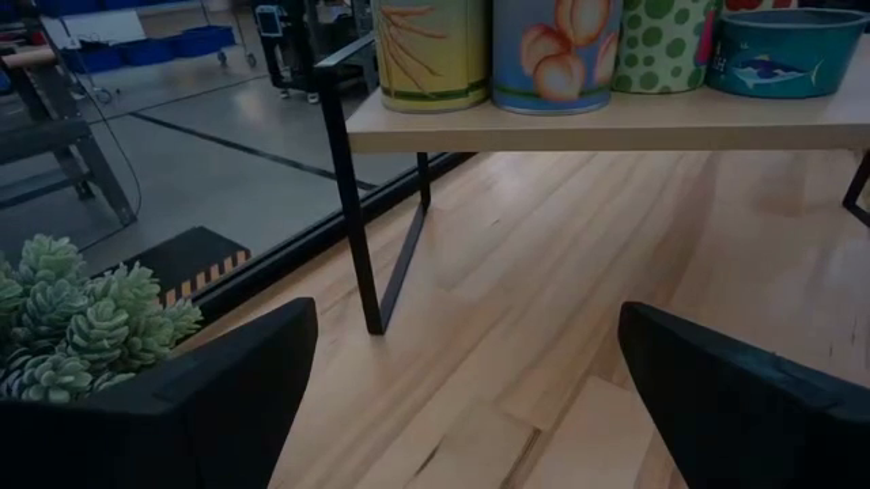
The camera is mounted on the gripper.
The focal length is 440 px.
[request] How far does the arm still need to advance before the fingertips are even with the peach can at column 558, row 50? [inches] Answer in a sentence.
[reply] The fingertips would draw even with the peach can at column 558, row 50 after a forward move of 5.3 inches.
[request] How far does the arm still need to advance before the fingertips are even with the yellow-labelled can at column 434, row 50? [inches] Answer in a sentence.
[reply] The fingertips would draw even with the yellow-labelled can at column 434, row 50 after a forward move of 5.7 inches.
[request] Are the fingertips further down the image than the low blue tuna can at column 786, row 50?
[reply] Yes.
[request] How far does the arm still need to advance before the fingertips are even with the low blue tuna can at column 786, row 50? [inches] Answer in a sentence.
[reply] The fingertips would draw even with the low blue tuna can at column 786, row 50 after a forward move of 5.4 inches.
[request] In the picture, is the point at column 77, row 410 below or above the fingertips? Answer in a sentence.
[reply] In the picture, the point at column 77, row 410 is below the fingertips.
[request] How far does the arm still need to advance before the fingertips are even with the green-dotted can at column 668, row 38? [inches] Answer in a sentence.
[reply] The fingertips would draw even with the green-dotted can at column 668, row 38 after a forward move of 6.2 inches.
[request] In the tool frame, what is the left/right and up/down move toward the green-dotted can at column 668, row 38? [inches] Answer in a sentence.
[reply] To center the green-dotted can at column 668, row 38 on the tool axis, the gripper moves 4.3 inches right and 3.2 inches up.
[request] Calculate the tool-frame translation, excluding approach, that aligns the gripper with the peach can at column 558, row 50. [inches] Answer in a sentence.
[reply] To line the gripper up with the peach can at column 558, row 50 in its own frame, it should move 1.9 inches right and 2.9 inches up.
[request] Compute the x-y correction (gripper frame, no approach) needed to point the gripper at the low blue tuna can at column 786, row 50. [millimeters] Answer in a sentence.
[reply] In the gripper's frame, pointing the fingers straight at the low blue tuna can at column 786, row 50 calls for a shift of 160 millimeters right and 74 millimeters up.
